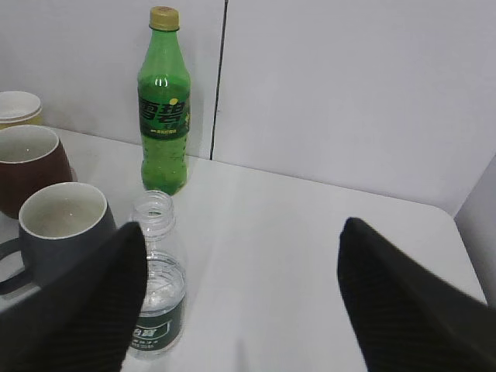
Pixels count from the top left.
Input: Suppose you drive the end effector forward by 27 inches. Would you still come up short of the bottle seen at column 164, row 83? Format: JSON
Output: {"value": false}
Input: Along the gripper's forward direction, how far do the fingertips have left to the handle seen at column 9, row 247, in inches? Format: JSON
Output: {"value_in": 9.6}
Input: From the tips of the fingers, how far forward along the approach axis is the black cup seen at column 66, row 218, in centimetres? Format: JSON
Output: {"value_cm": 25.0}
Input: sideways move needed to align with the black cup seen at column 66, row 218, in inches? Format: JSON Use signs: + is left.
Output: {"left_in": 7.2}
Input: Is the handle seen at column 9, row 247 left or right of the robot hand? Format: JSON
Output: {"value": "left"}
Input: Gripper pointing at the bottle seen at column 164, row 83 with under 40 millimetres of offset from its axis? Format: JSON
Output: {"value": false}
